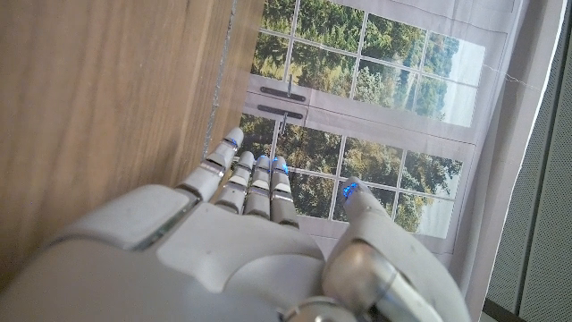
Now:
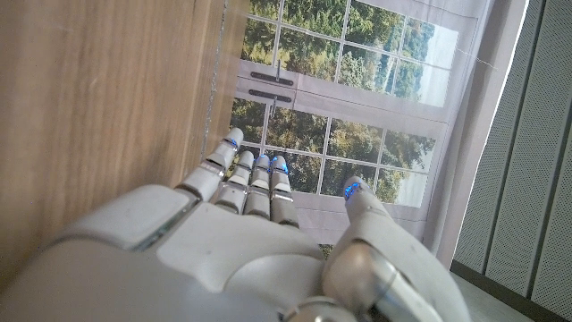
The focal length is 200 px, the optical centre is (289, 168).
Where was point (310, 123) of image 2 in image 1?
[323, 142]
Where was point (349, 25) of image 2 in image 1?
[366, 39]
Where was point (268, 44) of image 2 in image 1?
[280, 58]
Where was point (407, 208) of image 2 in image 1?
[430, 239]
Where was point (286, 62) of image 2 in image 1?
[298, 77]
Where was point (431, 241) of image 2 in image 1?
[459, 276]
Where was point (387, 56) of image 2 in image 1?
[407, 72]
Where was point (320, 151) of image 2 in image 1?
[333, 172]
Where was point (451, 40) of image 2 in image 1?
[478, 56]
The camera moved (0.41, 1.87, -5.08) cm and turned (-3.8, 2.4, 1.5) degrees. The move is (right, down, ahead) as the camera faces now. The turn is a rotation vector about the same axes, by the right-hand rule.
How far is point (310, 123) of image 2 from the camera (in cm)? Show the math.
Match in image 1: (323, 142)
Lens distortion: small
Without the rotation = (323, 142) rotated by (3.8, -2.4, -1.5) degrees = (314, 128)
Parallax in y = 128 - 123 = 5 px, too small to triangulate
Estimated depth: about 62.0 cm
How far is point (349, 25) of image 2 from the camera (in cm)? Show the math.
Match in image 1: (366, 39)
Lens distortion: small, but non-square pixels can throw off triangulation
Estimated depth: about 60.9 cm
